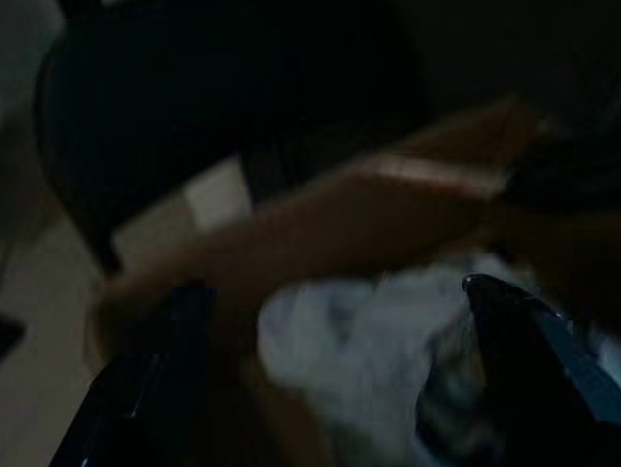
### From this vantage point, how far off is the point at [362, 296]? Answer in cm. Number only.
38.1

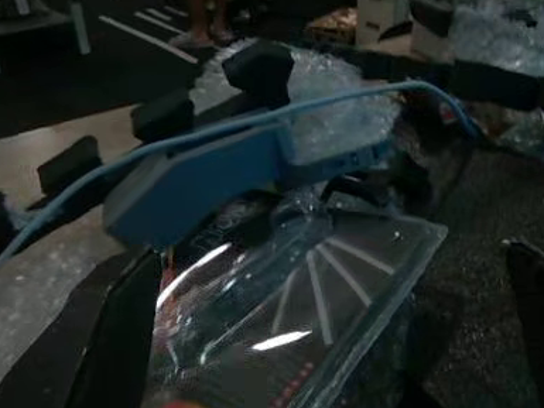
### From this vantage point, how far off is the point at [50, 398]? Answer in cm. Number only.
6.9

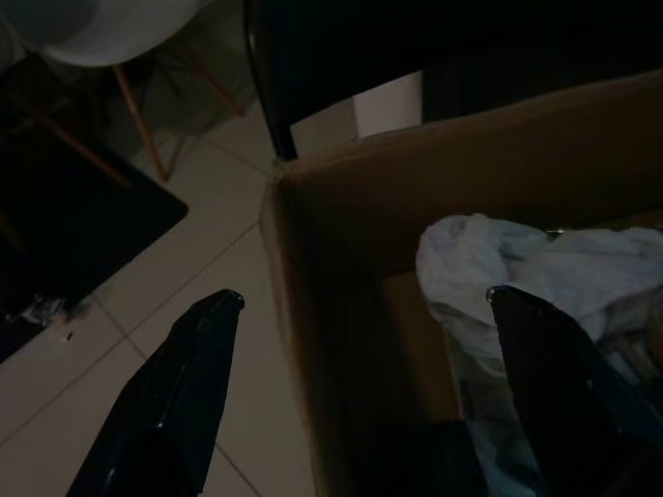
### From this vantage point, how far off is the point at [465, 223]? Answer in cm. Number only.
35.7

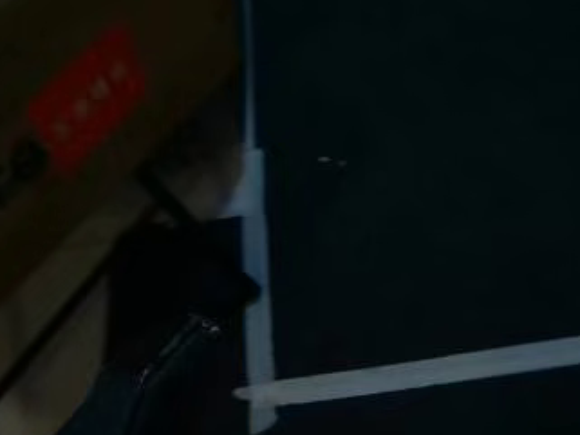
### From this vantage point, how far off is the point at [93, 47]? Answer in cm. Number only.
51.2

